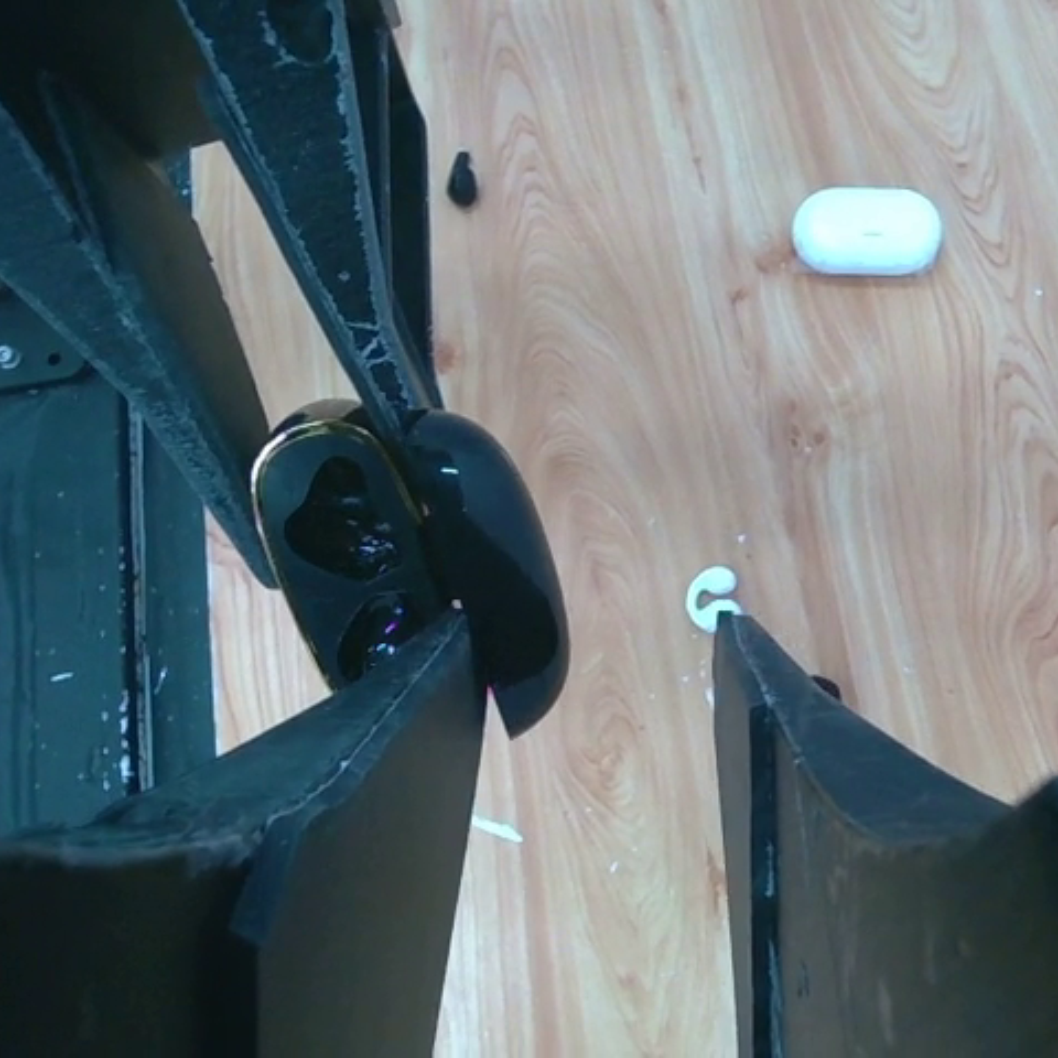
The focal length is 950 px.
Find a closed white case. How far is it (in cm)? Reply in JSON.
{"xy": [865, 230], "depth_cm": 42.7}
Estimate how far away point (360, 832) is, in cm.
9.1
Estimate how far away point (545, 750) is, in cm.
39.7
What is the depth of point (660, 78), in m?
0.48
